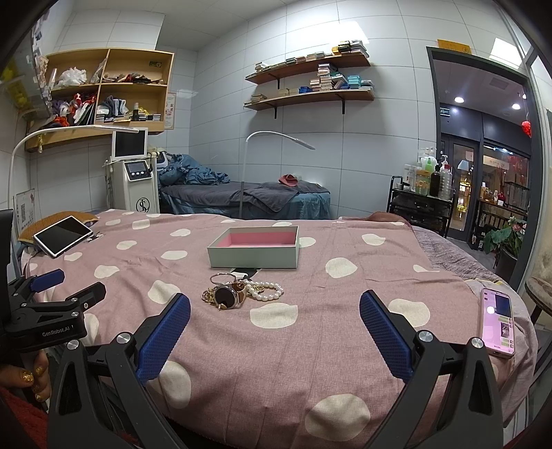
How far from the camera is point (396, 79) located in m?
1.065

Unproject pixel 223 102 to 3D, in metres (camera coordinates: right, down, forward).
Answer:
(-0.658, -1.629, 2.222)

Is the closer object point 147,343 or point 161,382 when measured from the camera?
point 147,343

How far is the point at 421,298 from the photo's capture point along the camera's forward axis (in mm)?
274

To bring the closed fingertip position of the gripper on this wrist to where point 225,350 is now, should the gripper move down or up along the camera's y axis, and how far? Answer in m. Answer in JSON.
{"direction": "down", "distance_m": 0.104}

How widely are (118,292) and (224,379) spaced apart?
28.5 cm

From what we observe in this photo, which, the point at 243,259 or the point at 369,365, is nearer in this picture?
the point at 369,365

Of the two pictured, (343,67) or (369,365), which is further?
(343,67)

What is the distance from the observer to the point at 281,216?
1212mm

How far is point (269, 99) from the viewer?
1.606m

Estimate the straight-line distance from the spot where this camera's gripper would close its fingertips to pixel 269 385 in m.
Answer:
0.133

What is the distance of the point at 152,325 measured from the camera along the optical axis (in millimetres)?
75

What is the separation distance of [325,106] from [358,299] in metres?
1.674

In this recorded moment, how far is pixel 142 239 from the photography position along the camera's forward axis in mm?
588

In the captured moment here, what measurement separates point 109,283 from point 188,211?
1438 millimetres

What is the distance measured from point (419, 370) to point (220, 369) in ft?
0.699

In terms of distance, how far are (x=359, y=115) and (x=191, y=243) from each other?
149.2 centimetres

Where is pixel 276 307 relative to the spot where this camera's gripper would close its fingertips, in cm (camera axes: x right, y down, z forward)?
(0.1, 7.4, 17.2)

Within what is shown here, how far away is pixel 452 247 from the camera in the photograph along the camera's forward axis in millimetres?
483

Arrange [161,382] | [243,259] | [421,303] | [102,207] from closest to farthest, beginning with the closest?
1. [161,382]
2. [421,303]
3. [243,259]
4. [102,207]

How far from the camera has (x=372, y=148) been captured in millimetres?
1365

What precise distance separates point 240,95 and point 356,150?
1.497 meters

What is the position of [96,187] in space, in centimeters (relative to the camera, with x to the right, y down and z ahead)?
(-170.6, -42.9, 144.4)

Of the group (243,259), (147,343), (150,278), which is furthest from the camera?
(243,259)

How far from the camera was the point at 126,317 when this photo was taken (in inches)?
10.39

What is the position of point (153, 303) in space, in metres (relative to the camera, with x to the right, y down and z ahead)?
(-0.206, 0.118, 0.299)

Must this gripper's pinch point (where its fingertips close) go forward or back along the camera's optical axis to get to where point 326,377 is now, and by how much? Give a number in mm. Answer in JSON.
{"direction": "forward", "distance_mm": 55}
